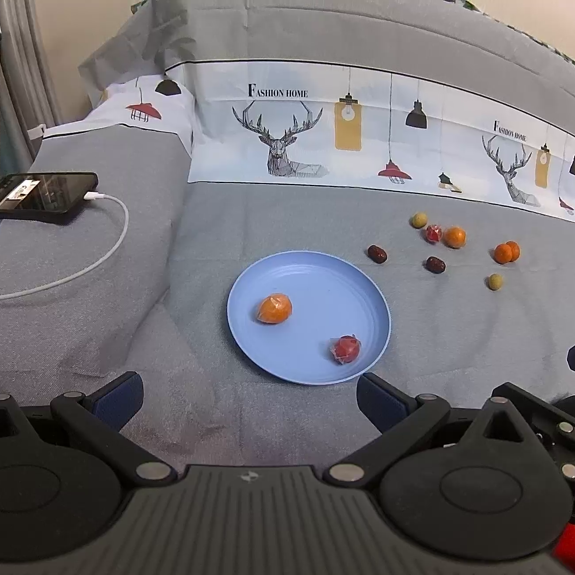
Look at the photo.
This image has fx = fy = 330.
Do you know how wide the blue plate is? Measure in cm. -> About 19.8 centimetres.
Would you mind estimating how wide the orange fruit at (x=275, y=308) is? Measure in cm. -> About 3.9 centimetres.
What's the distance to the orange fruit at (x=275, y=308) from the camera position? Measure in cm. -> Estimated at 37.8 centimetres.
